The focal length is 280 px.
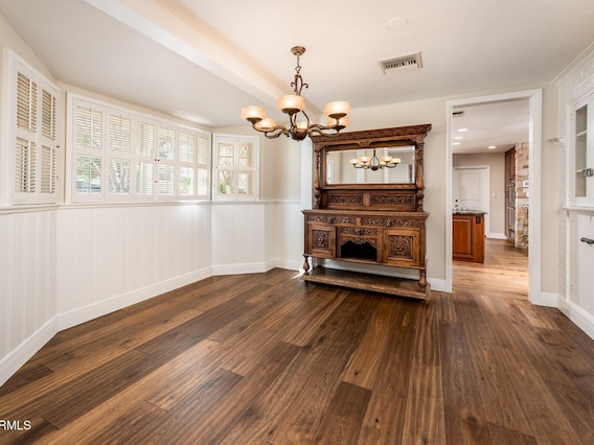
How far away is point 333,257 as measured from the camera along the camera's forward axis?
3881 mm

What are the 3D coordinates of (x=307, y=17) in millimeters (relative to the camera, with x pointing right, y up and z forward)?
(80, 1516, 2073)

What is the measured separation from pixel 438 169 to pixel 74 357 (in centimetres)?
428

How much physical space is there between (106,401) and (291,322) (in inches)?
61.7

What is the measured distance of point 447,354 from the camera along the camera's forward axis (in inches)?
87.5

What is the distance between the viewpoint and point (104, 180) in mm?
2996

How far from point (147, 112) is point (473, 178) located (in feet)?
29.5

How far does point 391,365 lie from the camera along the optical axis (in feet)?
6.80

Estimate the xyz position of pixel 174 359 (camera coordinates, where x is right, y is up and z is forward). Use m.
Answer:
(-0.93, -1.05, 2.11)

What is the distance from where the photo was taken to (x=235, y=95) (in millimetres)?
3187

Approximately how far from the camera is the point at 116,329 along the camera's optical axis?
2593 mm

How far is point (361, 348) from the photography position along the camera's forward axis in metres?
2.31

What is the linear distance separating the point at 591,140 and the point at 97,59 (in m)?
4.46

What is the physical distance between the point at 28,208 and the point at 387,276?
3.93m

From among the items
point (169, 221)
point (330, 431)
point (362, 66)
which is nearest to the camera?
point (330, 431)

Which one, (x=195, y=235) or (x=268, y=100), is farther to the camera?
(x=195, y=235)

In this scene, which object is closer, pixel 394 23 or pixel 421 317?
pixel 394 23

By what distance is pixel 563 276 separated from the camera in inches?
123

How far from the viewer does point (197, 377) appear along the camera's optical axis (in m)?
1.90

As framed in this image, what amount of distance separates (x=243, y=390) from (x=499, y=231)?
9.50 meters

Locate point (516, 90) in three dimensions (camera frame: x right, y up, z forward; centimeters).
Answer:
(257, 155, 334)

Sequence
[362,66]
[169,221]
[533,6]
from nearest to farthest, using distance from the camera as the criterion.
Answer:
[533,6]
[362,66]
[169,221]

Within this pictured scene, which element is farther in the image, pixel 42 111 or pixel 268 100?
pixel 268 100
